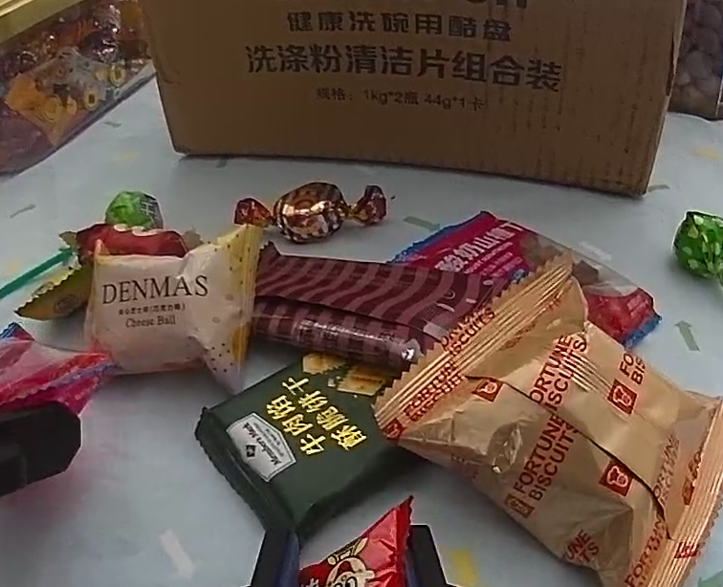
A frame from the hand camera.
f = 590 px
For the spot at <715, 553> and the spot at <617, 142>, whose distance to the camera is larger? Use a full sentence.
Checking the spot at <715, 553> against the spot at <617, 142>, the farther from the camera turns out to be the spot at <617, 142>.
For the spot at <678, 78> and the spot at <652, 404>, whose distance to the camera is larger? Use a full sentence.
Checking the spot at <678, 78> against the spot at <652, 404>, the farther from the camera turns out to be the spot at <678, 78>.
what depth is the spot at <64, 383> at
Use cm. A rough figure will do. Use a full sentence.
The spot at <64, 383> has a depth from the camera of 13 centimeters.
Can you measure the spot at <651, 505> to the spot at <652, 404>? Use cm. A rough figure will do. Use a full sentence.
Taking depth into account, the spot at <651, 505> and the spot at <652, 404> are 2 centimeters apart.
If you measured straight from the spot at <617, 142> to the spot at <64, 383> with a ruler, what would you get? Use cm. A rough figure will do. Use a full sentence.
Between the spot at <617, 142> and the spot at <64, 383>, the distance is 22 centimeters.
